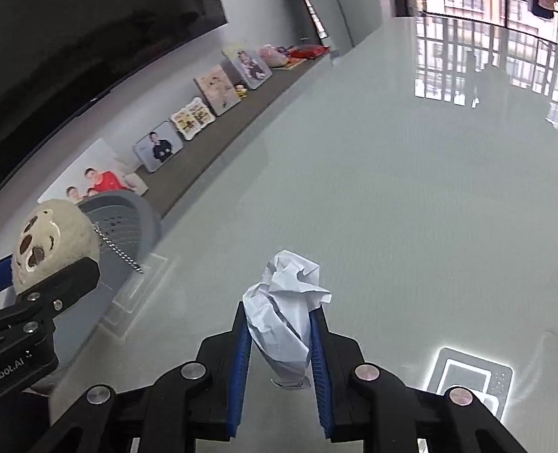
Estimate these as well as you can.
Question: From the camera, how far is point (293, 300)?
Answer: It's about 4.0 in away.

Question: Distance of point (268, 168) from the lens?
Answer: That's 10.8 in.

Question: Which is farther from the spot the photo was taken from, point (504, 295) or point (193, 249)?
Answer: Farther: point (193, 249)

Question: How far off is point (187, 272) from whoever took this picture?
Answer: About 8.4 in from the camera.

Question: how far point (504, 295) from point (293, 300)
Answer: They're about 5.5 in apart.

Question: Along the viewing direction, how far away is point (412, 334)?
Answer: Point (412, 334) sits about 5.8 in away.

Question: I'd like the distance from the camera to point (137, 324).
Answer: I'd say 7.5 in.

